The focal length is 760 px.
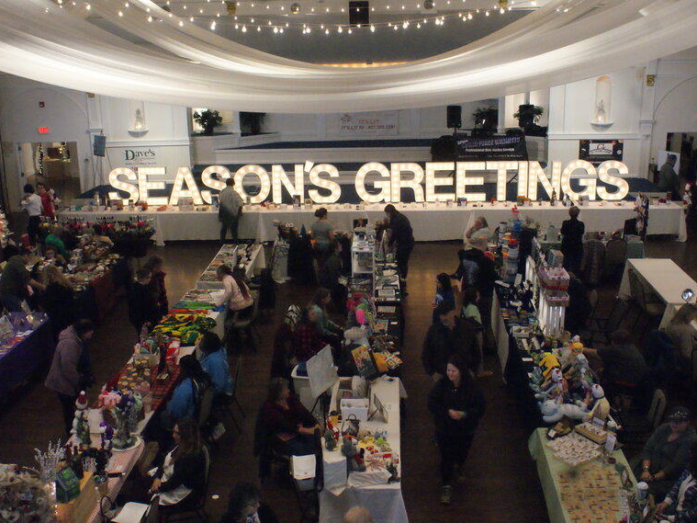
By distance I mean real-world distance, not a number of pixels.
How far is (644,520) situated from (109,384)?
4246 millimetres

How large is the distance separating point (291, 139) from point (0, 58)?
584 inches

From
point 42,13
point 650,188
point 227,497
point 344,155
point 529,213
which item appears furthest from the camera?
point 344,155

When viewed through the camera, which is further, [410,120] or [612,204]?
[410,120]

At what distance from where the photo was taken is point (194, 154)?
683 inches

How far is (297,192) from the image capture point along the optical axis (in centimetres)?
1319

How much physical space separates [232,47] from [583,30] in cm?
336

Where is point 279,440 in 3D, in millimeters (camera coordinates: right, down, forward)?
(-520, 1350, 5757)

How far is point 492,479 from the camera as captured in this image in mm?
6293

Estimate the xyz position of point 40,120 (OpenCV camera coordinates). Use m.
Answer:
(-6.51, -2.97, 16.07)

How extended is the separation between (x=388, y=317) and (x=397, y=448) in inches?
103

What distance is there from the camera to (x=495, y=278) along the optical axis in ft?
29.0

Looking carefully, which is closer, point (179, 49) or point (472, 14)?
point (179, 49)

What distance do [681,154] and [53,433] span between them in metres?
16.8

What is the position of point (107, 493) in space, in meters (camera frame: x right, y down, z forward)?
(-1.63, 1.56, 5.14)

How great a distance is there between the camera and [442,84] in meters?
6.29

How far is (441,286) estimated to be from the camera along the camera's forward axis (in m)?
7.63

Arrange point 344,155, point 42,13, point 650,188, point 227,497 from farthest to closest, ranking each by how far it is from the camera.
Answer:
point 344,155 > point 650,188 > point 227,497 > point 42,13

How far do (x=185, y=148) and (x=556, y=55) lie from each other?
12.2m

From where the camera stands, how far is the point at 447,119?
61.0ft

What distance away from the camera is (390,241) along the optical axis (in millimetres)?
10317

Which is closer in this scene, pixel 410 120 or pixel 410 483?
pixel 410 483

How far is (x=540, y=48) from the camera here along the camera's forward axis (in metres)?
5.41
